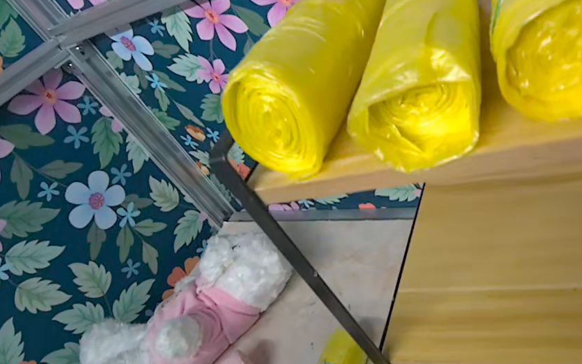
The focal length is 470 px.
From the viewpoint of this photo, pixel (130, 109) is 862mm away.
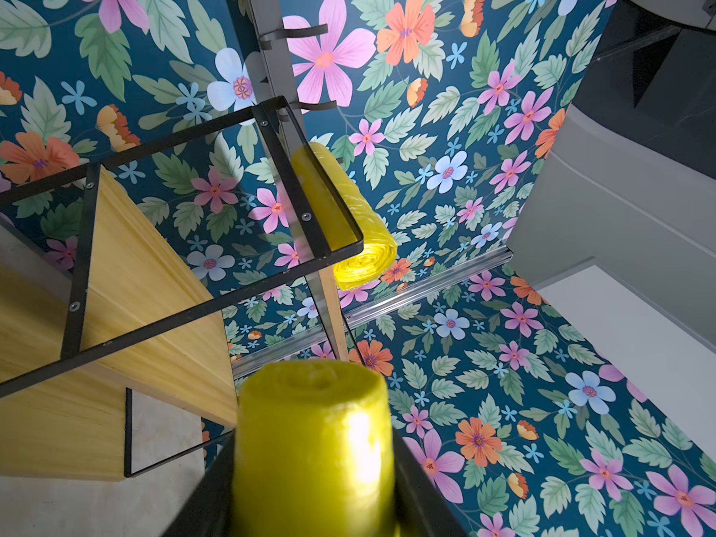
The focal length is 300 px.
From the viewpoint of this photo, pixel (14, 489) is 244mm away.
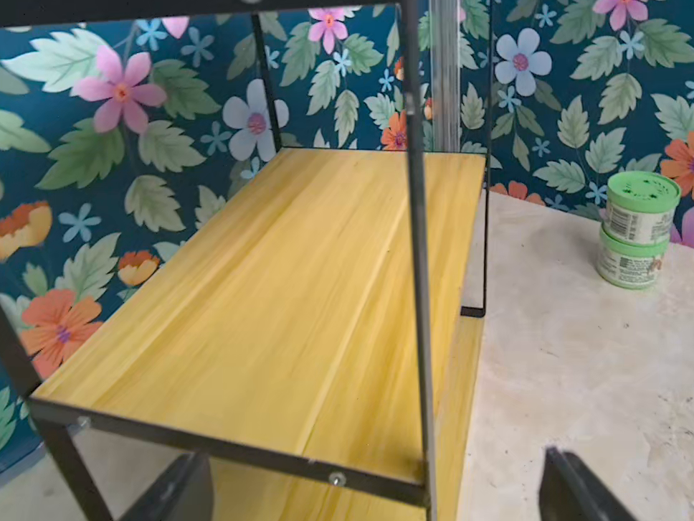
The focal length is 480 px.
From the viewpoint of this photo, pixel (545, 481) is 96mm away.
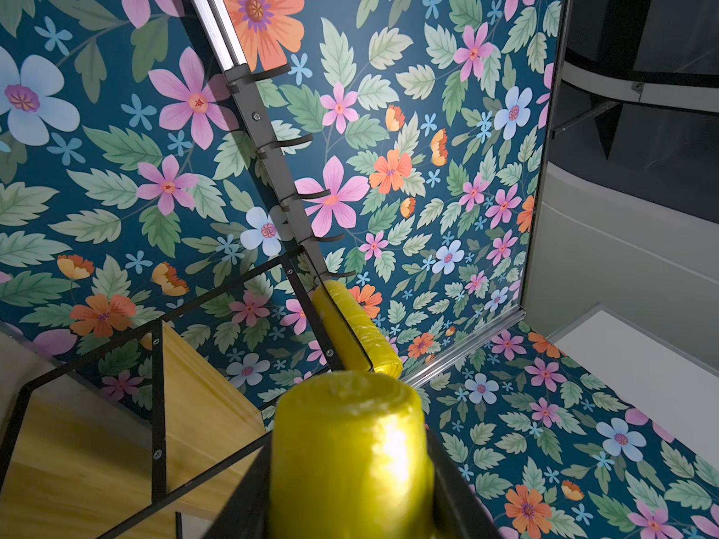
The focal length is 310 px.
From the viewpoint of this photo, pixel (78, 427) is 400mm away.
